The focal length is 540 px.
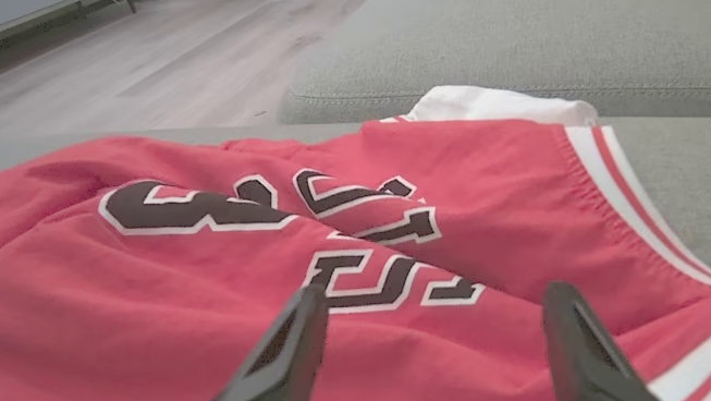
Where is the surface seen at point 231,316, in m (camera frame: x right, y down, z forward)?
(-0.038, 0.036, 0.171)

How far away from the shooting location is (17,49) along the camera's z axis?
104.37 inches

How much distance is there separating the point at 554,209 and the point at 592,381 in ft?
0.332

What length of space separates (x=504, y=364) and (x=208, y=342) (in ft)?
0.288

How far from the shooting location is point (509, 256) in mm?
167

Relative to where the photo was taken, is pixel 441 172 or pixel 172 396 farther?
pixel 441 172

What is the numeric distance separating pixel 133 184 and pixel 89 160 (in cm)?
4.8

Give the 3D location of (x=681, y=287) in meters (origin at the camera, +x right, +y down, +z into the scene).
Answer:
(0.096, 0.025, 0.146)

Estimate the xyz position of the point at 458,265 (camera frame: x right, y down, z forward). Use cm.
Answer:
(3.4, 2.2, 17.5)

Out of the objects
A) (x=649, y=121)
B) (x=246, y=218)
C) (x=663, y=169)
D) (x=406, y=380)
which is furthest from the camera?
(x=649, y=121)

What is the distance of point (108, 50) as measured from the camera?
2.354 meters

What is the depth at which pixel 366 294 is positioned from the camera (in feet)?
0.588

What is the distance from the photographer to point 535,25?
21.75 inches

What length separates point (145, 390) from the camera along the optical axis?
163 mm

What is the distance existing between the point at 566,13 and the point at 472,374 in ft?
1.722

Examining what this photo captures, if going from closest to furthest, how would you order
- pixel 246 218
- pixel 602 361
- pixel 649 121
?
1. pixel 602 361
2. pixel 246 218
3. pixel 649 121

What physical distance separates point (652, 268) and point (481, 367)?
6.0 centimetres

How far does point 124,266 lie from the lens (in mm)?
190

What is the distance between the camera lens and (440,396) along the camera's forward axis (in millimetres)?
143

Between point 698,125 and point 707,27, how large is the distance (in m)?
0.271

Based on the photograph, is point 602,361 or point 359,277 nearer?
point 602,361

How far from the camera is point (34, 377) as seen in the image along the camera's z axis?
6.83 inches

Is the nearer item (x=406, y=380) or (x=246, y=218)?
(x=406, y=380)
